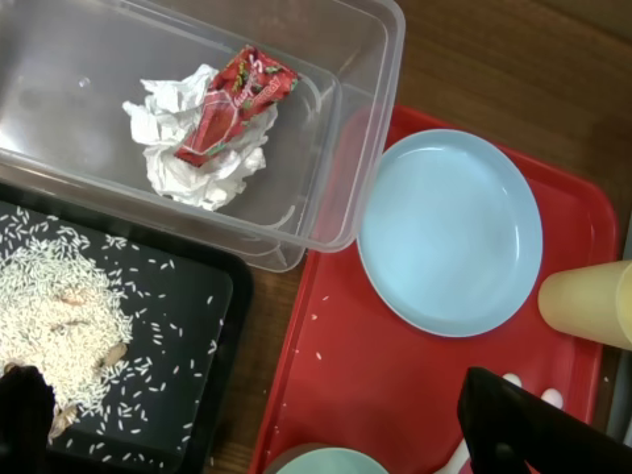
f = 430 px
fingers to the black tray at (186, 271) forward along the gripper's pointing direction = 8.9 in
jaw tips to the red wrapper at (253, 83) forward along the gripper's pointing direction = 11.6 in
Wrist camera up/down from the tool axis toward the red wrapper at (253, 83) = up
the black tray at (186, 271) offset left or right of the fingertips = left: 2.2 in
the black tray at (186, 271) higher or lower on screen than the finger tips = higher
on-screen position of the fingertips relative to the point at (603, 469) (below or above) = above
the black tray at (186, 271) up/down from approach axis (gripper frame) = down: 4.1 in
